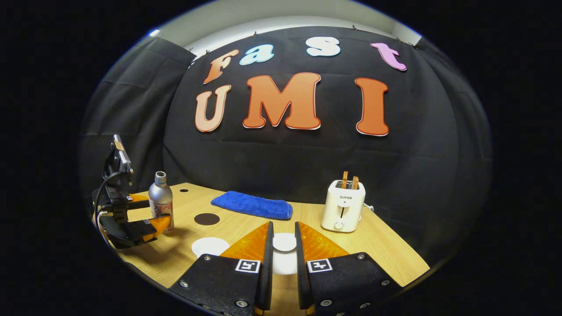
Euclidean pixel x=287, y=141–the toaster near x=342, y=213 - 0.396 meters
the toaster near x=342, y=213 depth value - 0.357 meters
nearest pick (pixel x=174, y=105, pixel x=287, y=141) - pixel x=287, y=141
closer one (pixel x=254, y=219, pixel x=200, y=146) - pixel x=254, y=219
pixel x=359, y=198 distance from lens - 0.340 meters
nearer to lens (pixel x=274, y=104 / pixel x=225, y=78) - pixel x=274, y=104
